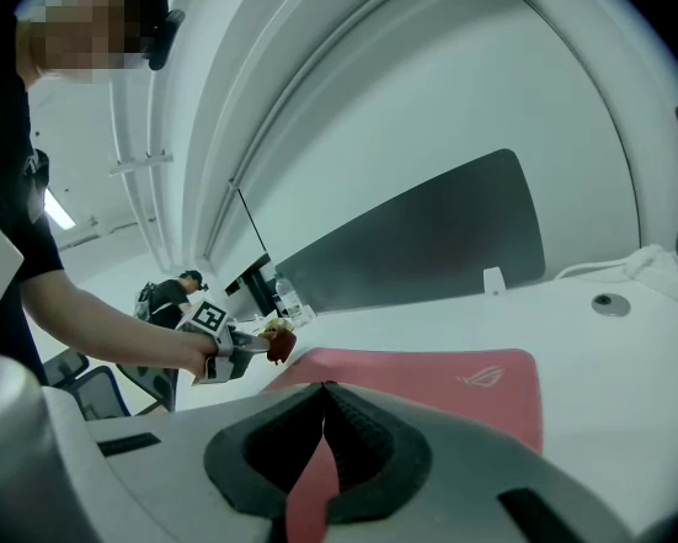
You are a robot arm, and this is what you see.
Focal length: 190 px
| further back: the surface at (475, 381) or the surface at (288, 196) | surface at (288, 196) |
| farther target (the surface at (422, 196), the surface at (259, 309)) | surface at (259, 309) |
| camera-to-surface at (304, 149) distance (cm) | 80 |
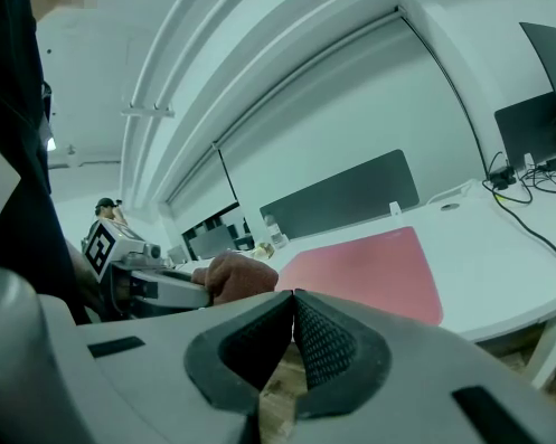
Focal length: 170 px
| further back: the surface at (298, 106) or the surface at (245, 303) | surface at (298, 106) |
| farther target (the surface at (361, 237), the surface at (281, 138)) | surface at (281, 138) |
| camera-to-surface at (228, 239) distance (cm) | 133 |
